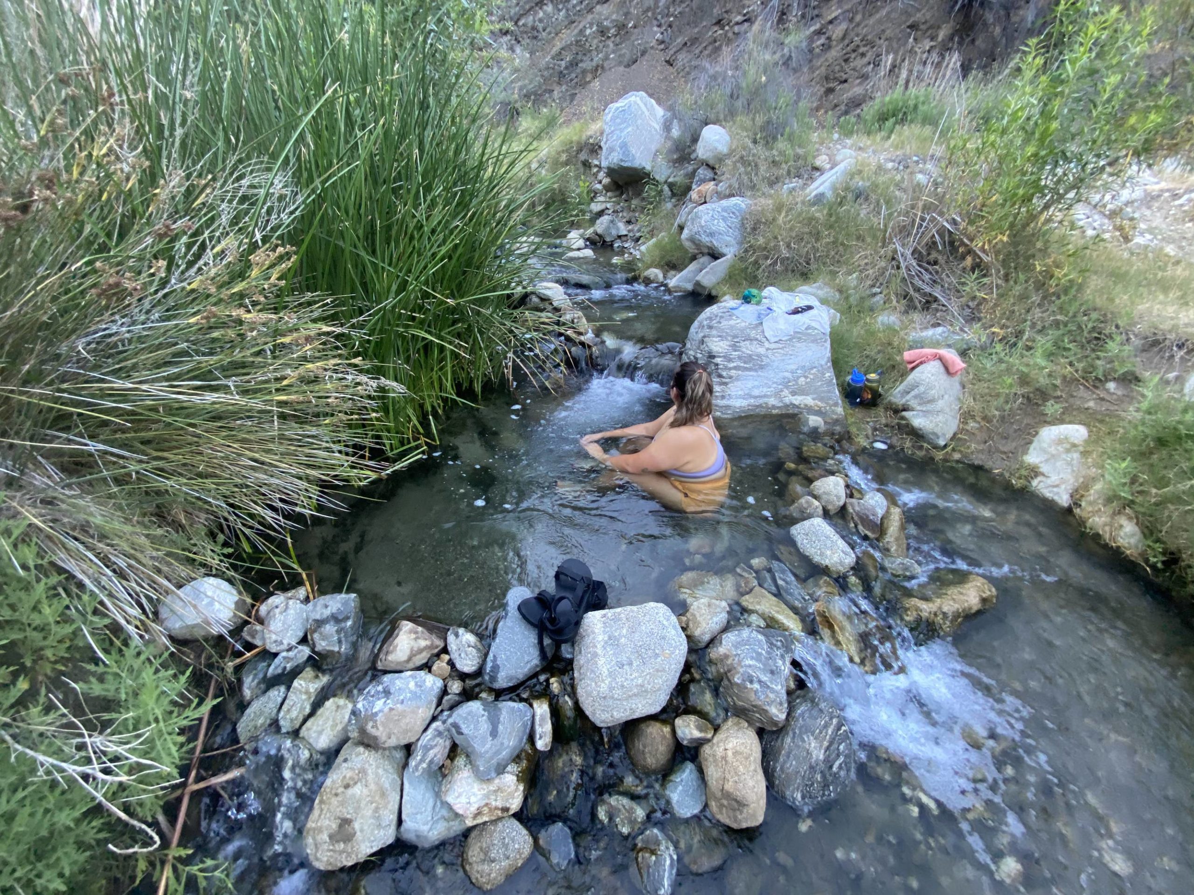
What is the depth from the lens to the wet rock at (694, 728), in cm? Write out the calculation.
Edge pixels: (674, 730), (714, 730)
Actual size parallel to the image plane ≈ 16.5 cm
Size in pixels = 714 - 674 = 40 px
Focal length ≈ 580 px
Distance = focal length * actual size / size in pixels = 580 * 16.5 / 40 = 239.2 cm
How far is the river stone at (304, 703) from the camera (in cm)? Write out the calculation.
Edge pixels: (319, 671), (281, 731)
Actual size parallel to the image plane ≈ 28.3 cm
Size in pixels = sqrt((319 - 281)^2 + (731 - 671)^2) = 71 px
Distance = focal length * actual size / size in pixels = 580 * 28.3 / 71 = 231.2 cm
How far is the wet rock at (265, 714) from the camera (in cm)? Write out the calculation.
Edge pixels: (237, 736), (286, 688)
Actual size parallel to the image plane ≈ 26.8 cm
Size in pixels = sqrt((286 - 237)^2 + (736 - 688)^2) = 69 px
Distance = focal length * actual size / size in pixels = 580 * 26.8 / 69 = 225.3 cm
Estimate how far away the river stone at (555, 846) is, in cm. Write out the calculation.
Edge pixels: (541, 829), (568, 865)
Actual size parallel to the image plane ≈ 16.5 cm
Size in pixels = sqrt((568 - 541)^2 + (865 - 829)^2) = 45 px
Distance = focal length * actual size / size in pixels = 580 * 16.5 / 45 = 212.7 cm
